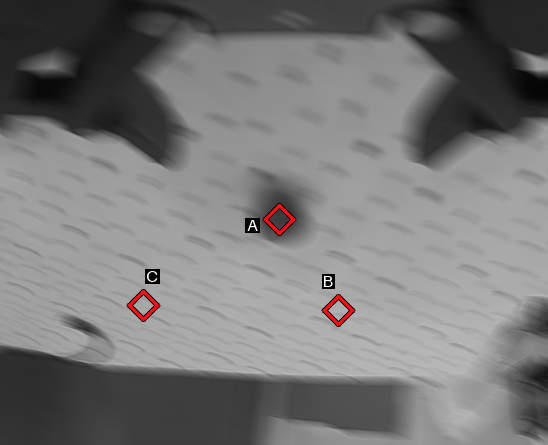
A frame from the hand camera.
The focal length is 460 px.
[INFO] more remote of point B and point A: point B
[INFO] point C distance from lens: 0.360 m
